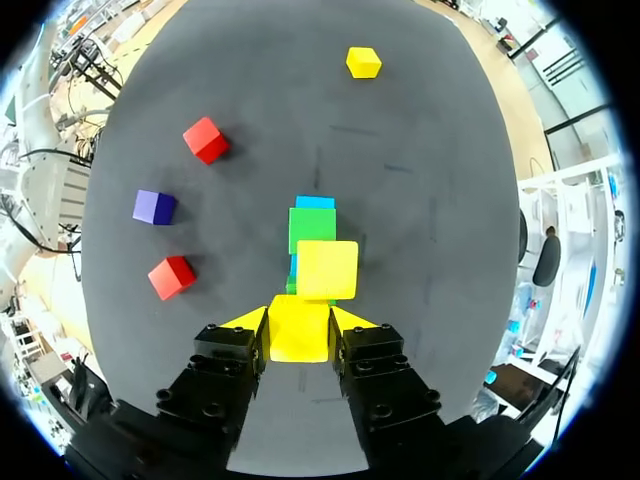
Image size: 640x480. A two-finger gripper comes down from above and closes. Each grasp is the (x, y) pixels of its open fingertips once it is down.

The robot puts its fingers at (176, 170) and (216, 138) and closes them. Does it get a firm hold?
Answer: No

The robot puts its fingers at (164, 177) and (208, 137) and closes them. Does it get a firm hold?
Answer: No

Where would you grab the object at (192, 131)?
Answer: [[189, 160], [229, 128]]

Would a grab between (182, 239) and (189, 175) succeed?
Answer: No

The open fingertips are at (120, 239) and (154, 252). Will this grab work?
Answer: No

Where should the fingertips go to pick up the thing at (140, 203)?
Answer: [[155, 232], [166, 185]]

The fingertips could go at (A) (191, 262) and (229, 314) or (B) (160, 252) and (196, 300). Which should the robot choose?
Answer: B

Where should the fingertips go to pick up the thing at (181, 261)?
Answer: [[161, 244], [194, 308]]

